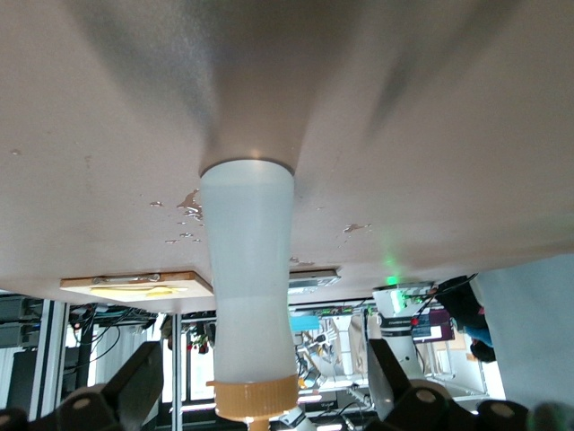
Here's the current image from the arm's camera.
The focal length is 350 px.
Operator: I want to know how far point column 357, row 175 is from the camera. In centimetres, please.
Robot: 27.8 cm.
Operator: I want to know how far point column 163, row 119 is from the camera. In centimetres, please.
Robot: 18.5 cm.
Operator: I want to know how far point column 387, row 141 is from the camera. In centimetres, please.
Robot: 22.7 cm.
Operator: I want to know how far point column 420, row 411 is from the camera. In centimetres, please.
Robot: 9.7 cm.
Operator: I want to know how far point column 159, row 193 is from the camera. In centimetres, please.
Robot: 28.2 cm.
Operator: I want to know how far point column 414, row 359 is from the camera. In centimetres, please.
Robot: 124.1 cm.
